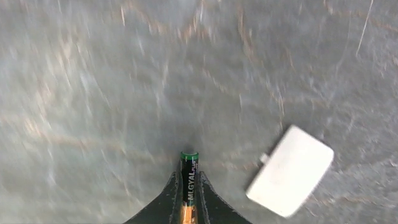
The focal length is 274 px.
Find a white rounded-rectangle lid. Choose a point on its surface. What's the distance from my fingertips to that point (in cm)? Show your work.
Where the fingertips would meet: at (189, 176), depth ≈ 15.0 cm
White rounded-rectangle lid: at (290, 179), depth ≈ 16.0 cm
Ahead = object depth − fingertip depth = 16.0 − 15.0 = 1.0 cm
Right of the fingertips ≈ 5.9 cm
Down from the fingertips ≈ 0.3 cm
Distance = √(ahead² + right² + down²) = √(1.0² + 5.9² + 0.3²) = 6.0 cm
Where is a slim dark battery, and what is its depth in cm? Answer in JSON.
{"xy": [189, 176], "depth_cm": 13.6}
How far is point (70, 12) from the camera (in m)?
0.12
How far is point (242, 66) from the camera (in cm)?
14.0
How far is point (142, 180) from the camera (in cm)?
15.1
